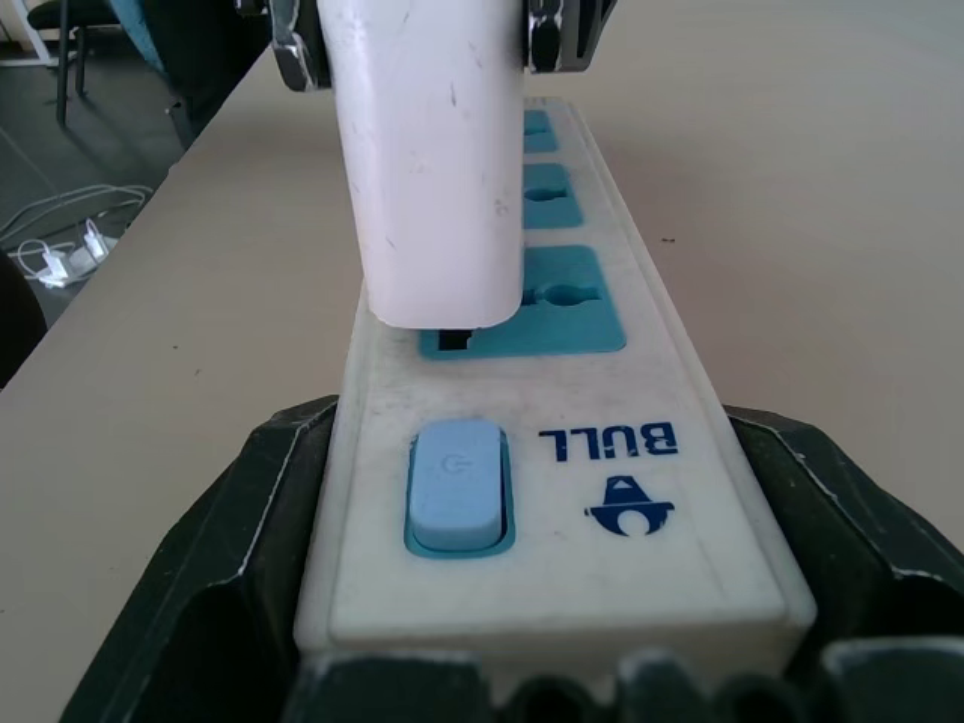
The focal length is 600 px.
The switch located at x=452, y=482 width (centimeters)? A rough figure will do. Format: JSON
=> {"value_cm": 1}
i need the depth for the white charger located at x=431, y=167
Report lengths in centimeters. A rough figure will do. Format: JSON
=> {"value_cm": 7}
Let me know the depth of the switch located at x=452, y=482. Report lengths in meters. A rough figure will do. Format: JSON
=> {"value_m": 0.07}
